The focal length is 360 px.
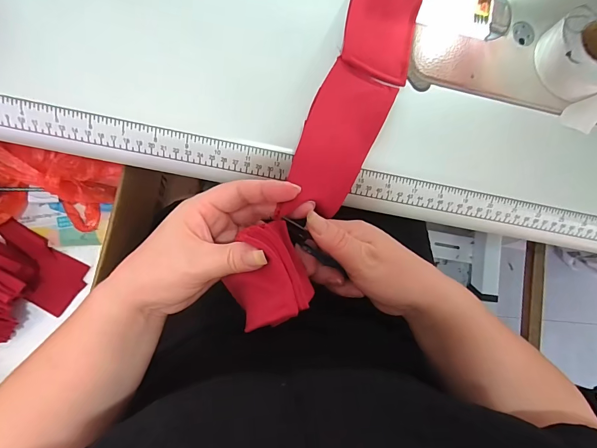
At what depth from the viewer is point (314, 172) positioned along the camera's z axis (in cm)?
27.4

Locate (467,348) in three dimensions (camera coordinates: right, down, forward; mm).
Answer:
(135, 100, 274)

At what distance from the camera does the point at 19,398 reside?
248 mm

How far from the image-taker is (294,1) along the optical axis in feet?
1.115

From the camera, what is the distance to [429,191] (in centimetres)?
32.7

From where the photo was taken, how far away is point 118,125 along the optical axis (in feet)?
0.981

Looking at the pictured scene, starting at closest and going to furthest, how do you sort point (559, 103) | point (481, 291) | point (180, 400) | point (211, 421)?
point (211, 421), point (180, 400), point (559, 103), point (481, 291)

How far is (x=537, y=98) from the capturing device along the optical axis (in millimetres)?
346

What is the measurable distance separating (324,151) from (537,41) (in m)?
0.254

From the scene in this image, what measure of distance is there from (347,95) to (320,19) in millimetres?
82

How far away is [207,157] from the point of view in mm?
312

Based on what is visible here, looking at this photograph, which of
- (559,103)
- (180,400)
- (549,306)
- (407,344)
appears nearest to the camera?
(180,400)

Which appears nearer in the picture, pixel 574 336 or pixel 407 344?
pixel 407 344

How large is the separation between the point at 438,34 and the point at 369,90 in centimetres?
13.0

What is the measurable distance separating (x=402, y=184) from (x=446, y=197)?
0.147 ft

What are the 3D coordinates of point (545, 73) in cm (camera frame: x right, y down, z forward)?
(23.3, -14.0, 34.1)

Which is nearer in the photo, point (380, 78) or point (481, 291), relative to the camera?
point (380, 78)

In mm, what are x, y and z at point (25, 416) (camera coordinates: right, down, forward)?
(-190, 135, 244)

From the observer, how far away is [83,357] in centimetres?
25.3

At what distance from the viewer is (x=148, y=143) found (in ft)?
1.002

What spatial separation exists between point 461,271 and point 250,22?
3.088ft

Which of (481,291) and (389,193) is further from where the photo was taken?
(481,291)

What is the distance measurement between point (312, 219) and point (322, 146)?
2.62 inches
